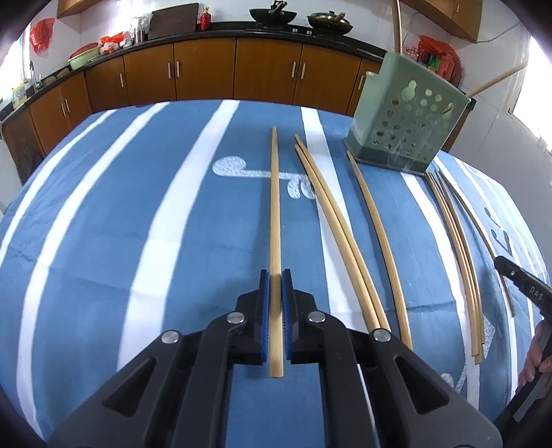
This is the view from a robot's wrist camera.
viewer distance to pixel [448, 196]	22.7cm
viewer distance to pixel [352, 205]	19.0cm
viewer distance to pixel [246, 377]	9.5cm
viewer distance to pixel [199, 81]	103.3cm
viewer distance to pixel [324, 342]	6.3cm
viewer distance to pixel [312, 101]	120.1cm
